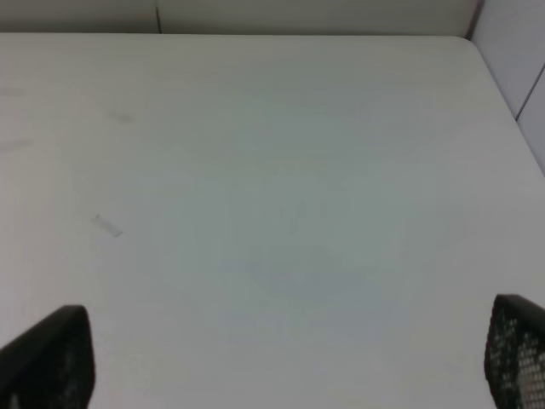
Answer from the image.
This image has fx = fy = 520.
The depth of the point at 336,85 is 61.7 centimetres.
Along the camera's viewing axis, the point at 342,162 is 53.4 centimetres out.
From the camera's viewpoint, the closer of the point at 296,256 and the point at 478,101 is the point at 296,256.
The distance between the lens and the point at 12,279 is 42.4 centimetres.
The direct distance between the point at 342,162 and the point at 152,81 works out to 24.3 centimetres.
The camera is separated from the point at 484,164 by 54.2 centimetres.
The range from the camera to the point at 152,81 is 60.3 centimetres.
